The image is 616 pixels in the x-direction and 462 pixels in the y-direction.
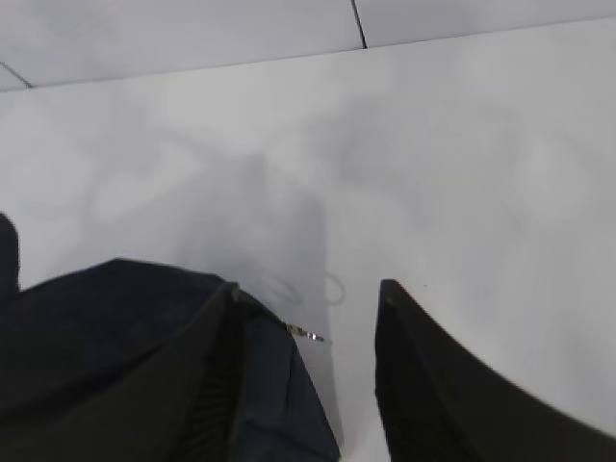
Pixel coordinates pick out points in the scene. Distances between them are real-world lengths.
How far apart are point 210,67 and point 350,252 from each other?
29.2cm

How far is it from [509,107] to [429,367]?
0.389 metres

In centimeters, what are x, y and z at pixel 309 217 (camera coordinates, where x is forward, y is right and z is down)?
(42.4, -0.1, 0.3)

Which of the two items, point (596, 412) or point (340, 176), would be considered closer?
point (596, 412)

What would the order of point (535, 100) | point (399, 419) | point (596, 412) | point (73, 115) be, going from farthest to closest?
point (73, 115)
point (535, 100)
point (596, 412)
point (399, 419)

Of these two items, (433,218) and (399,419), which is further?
(433,218)

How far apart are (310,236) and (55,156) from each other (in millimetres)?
333

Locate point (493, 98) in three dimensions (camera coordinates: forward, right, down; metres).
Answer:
(0.424, 0.163, -0.103)

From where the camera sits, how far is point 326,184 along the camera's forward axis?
434mm

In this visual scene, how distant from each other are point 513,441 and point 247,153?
43.4 cm

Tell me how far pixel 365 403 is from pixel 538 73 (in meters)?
0.317

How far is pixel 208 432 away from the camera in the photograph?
83 millimetres

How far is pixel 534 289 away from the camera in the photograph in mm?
344

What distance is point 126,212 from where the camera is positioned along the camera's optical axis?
0.484 meters

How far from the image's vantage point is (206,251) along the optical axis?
438 mm

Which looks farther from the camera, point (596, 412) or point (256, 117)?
point (256, 117)

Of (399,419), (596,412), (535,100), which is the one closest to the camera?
(399,419)

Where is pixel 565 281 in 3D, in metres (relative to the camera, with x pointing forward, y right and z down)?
(0.340, 0.182, 0.048)

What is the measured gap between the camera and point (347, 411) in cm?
33.5

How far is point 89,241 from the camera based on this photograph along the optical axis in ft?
1.574

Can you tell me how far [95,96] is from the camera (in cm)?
57.4

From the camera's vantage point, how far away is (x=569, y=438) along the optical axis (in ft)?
0.195

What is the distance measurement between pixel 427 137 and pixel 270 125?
0.516ft
